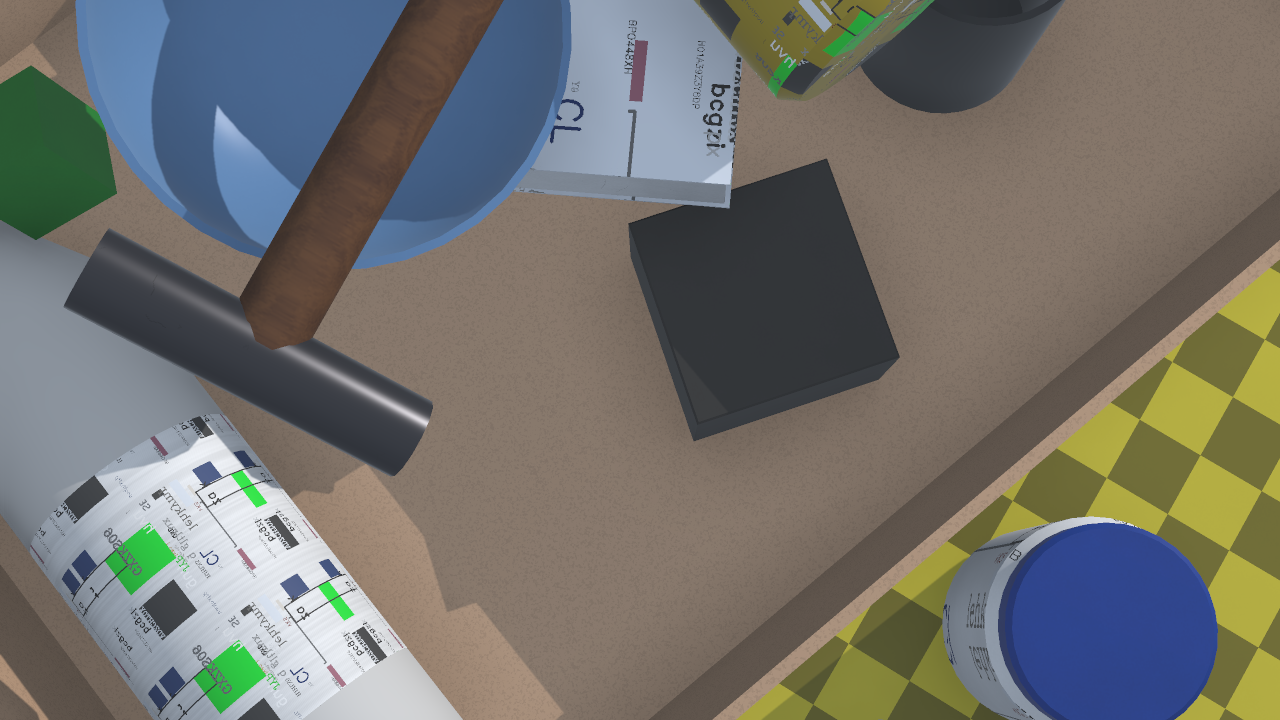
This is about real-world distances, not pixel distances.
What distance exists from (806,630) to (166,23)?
302 mm

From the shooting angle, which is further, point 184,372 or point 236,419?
point 236,419

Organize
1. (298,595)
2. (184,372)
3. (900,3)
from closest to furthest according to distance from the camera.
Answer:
(900,3) → (298,595) → (184,372)

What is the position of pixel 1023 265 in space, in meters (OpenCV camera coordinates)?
(0.162, -0.040, 0.649)

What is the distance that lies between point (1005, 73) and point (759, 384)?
0.555 ft

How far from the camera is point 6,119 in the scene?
1.858 feet

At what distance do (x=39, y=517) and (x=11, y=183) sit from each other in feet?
0.403

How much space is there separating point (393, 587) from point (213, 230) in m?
0.194

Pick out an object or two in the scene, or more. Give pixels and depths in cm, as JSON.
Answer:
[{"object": "jar", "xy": [1081, 624], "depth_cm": 52.2}, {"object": "box", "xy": [761, 300], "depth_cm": 58.7}]

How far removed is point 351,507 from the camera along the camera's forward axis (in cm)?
63.5

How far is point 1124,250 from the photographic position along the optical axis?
0.649 metres

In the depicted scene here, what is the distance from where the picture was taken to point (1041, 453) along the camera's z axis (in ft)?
1.373

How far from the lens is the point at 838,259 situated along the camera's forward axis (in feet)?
1.933

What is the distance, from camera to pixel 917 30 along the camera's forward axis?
58.6 cm

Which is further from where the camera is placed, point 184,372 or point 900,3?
point 184,372

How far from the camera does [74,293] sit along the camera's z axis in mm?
444

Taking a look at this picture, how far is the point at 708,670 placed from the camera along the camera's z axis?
0.616 metres

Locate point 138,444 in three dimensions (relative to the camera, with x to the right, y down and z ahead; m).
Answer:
(-0.181, 0.031, 0.556)
